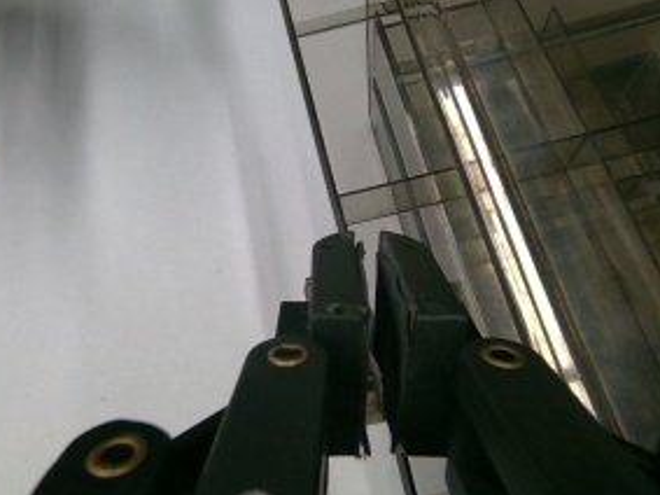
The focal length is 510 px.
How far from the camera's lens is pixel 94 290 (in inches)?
8.85

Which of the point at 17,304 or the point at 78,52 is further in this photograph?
the point at 78,52

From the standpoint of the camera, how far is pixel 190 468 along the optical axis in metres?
0.061

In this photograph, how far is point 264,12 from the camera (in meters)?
0.275

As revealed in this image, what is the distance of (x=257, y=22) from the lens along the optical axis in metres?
0.273

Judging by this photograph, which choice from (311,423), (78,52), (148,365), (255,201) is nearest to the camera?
(311,423)

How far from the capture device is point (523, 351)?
7.2 centimetres

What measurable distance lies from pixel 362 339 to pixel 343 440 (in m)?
0.015

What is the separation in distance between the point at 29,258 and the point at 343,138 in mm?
159

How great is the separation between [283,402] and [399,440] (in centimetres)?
2.8

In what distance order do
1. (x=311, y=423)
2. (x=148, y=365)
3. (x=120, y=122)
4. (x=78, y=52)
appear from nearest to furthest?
1. (x=311, y=423)
2. (x=148, y=365)
3. (x=120, y=122)
4. (x=78, y=52)

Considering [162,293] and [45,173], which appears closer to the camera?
[162,293]

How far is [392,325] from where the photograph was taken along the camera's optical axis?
84 millimetres

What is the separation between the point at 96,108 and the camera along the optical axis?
0.863 feet

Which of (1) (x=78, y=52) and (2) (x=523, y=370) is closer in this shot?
(2) (x=523, y=370)

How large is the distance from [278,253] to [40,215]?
0.400 feet

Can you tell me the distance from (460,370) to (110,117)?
24.6cm

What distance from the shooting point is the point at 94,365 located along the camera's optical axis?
0.696 feet

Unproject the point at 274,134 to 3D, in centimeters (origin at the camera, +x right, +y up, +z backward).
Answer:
(-2.7, 5.5, -24.5)

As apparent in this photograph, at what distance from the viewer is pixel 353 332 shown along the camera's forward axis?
76mm

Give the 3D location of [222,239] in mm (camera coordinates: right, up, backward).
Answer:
(-49, 4, -228)

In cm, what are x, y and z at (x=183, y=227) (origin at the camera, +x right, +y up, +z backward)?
(-6.8, 0.9, -23.2)

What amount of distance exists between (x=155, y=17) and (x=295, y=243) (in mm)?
166
